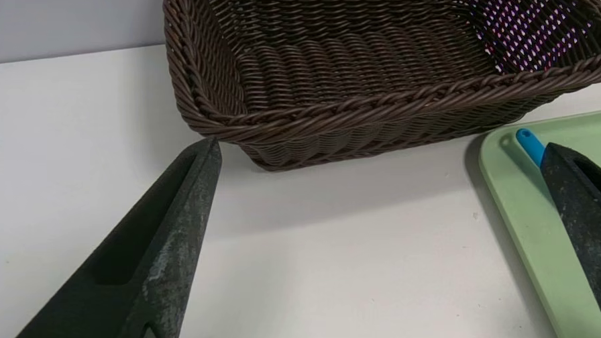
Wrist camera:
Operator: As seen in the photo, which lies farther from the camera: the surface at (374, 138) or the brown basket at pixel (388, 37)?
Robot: The brown basket at pixel (388, 37), it's more distant.
